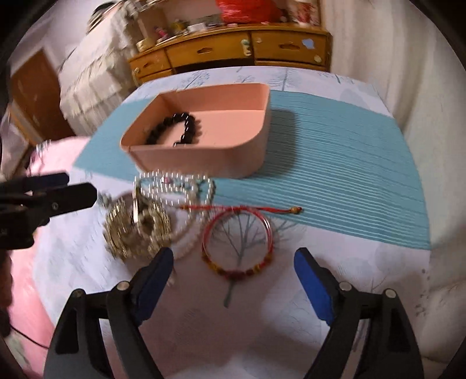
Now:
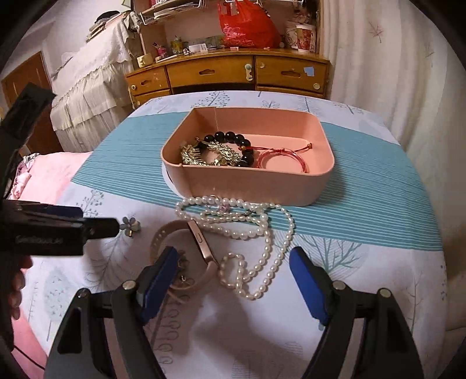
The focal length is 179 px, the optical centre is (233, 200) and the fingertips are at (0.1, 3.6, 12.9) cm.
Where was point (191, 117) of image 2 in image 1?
[156, 102]
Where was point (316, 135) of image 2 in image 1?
[261, 105]
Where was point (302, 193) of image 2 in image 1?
[228, 165]
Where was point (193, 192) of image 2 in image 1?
[146, 168]
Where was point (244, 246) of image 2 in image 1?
[173, 214]
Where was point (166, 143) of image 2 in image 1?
[128, 129]
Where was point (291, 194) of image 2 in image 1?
[220, 166]
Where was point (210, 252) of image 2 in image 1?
[140, 218]
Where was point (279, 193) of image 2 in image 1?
[211, 166]
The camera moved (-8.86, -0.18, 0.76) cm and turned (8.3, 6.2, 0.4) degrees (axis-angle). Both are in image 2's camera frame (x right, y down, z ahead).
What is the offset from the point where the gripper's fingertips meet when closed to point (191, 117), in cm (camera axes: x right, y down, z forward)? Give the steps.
In image 1: (156, 102)
Lens distortion: too large to triangulate
Estimated depth ~ 22.8 cm
Right of the camera ~ -6.0 cm
Down from the camera ~ -11.7 cm
Offset = (right, down, depth) - fingertips = (-6.0, -11.7, 22.8) - (0.1, 3.6, 12.9) = (-6.1, -15.3, 9.9) cm
Between the fingers? no
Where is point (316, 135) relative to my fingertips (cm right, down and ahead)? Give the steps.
In image 1: (261, 105)
Lens distortion: too large to triangulate
Estimated depth ~ 20.3 cm
Right of the camera ~ 10.7 cm
Down from the camera ~ -8.5 cm
Offset = (right, down, depth) - fingertips = (10.7, -8.5, 20.3) - (0.1, 3.6, 12.9) = (10.6, -12.1, 7.4) cm
Between the fingers? no
